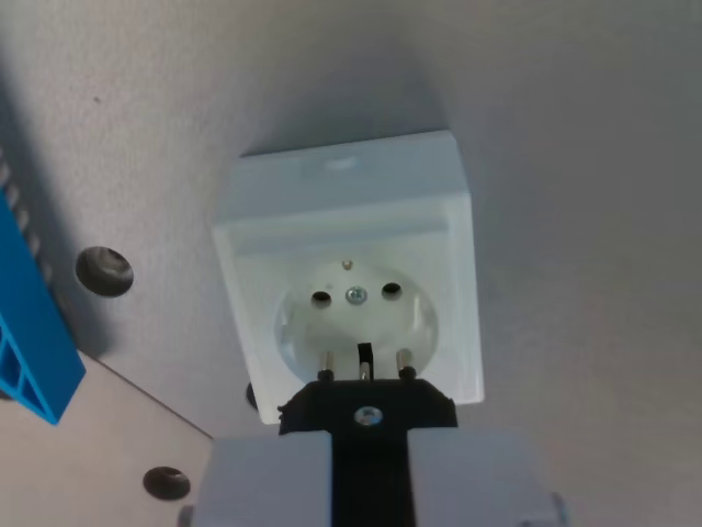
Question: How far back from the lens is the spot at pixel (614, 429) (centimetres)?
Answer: I'd estimate 24.1 cm.

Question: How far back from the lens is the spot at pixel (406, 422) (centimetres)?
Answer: I'd estimate 11.2 cm.

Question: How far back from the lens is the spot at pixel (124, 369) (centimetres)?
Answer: I'd estimate 23.2 cm.

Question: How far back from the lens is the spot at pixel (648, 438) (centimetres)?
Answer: I'd estimate 24.3 cm.

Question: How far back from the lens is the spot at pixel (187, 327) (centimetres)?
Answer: I'd estimate 22.4 cm.

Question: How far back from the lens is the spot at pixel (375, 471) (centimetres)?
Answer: I'd estimate 10.7 cm.

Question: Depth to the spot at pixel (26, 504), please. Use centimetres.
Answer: The depth is 26.3 cm.

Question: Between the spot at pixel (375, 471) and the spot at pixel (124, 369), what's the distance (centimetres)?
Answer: roughly 14.9 cm

